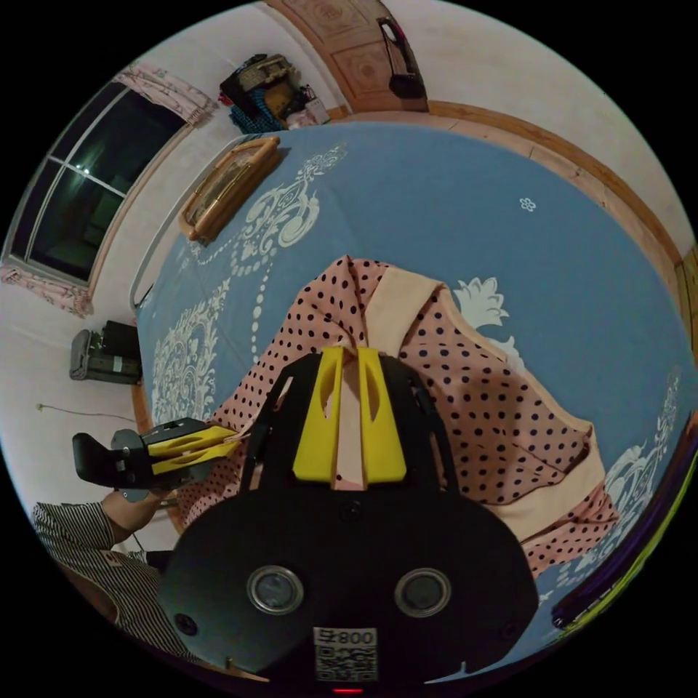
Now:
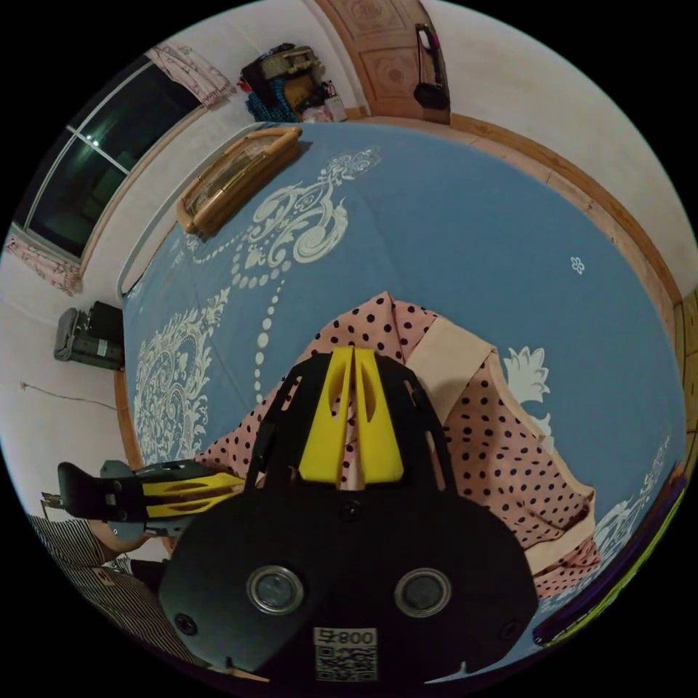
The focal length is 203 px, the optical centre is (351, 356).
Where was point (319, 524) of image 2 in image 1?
on the gripper
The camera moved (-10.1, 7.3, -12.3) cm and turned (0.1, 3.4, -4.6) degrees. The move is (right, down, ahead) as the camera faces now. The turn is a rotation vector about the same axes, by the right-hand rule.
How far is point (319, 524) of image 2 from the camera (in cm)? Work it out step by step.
In image 1: it moves with the camera, so can't triangulate
Estimated depth ≈ 4.2 cm
